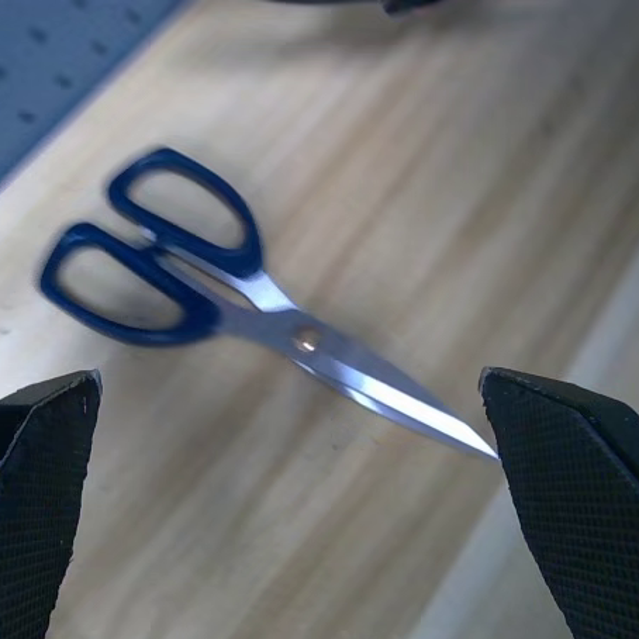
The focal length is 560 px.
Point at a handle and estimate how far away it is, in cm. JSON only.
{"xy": [242, 261], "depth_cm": 21.0}
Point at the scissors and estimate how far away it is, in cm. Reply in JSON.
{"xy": [342, 362], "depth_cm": 18.9}
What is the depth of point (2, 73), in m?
0.241
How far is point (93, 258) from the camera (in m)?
0.228
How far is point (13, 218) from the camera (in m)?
0.245
